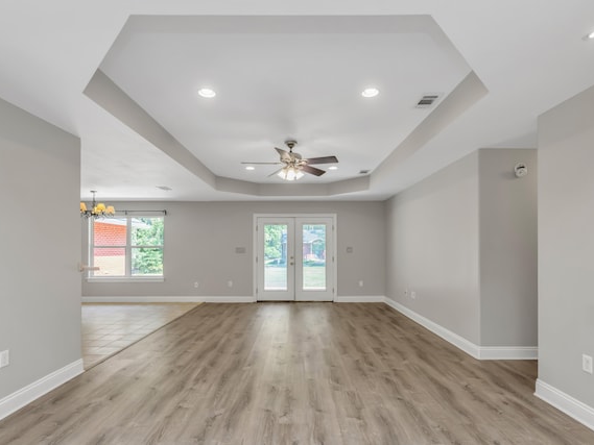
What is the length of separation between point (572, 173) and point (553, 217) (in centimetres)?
39

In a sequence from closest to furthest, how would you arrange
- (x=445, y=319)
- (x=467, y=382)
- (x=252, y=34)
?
(x=252, y=34) < (x=467, y=382) < (x=445, y=319)

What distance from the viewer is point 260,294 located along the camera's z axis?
27.1 ft

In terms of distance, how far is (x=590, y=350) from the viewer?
2579mm

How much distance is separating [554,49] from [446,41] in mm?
602

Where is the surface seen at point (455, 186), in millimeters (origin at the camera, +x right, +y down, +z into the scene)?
(2107, -483, 4703)

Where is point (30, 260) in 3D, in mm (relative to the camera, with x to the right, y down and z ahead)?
(-2244, 318, 2999)

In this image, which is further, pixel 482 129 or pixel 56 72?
pixel 482 129

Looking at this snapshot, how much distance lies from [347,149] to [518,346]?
3.17 metres

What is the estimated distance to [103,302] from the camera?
809 cm

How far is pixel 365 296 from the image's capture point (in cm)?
826

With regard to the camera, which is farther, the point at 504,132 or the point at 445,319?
the point at 445,319

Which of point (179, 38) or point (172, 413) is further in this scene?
point (172, 413)

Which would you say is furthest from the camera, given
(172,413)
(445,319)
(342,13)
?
(445,319)

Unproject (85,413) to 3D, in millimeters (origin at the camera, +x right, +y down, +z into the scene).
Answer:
(-1639, 1480, 2751)

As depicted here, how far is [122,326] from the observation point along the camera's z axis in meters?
5.67

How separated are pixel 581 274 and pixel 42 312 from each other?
4.41 meters

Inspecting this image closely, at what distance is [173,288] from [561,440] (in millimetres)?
7470

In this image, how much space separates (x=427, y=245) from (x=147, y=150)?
430cm

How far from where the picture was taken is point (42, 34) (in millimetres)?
1867

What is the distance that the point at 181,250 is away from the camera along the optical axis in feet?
27.1

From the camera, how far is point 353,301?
8216 millimetres

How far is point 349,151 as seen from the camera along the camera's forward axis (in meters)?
5.03
